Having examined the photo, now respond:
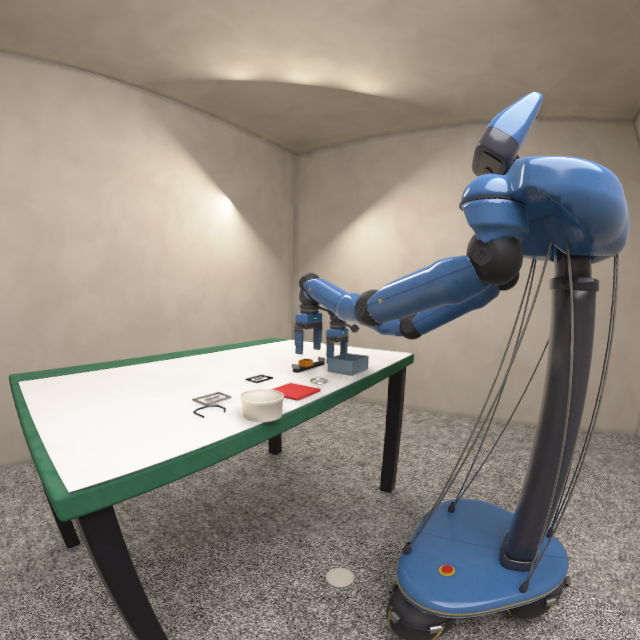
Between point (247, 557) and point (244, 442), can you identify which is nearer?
point (244, 442)

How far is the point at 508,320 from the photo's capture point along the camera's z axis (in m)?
2.340

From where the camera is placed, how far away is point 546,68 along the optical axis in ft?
4.437

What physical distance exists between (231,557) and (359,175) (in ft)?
10.317

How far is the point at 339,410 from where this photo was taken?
2851 mm

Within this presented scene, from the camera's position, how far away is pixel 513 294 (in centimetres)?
230.5

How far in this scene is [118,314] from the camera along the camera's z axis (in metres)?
1.945

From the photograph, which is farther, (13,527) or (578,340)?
(13,527)

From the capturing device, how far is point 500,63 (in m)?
1.460

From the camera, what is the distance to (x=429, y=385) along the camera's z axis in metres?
2.744

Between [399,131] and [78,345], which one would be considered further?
[399,131]

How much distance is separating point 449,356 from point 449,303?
7.165 ft

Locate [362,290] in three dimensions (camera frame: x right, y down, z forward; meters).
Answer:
(0.398, -0.276, 3.061)

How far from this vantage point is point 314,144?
309.9cm

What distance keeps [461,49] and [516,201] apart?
1.814 meters

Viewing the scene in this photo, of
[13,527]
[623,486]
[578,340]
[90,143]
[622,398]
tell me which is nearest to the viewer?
[578,340]

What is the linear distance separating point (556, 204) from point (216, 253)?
8.379 feet

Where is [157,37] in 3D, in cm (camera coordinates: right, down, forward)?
(-97.7, -169.8, 128.8)

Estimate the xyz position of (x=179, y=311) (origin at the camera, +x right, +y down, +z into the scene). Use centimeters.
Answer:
(-107.9, -6.5, 237.3)

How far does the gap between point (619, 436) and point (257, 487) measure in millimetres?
2726

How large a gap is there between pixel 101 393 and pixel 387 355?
3.792ft

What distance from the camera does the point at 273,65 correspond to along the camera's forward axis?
1753mm

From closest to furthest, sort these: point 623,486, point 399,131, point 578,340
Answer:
point 578,340 → point 623,486 → point 399,131
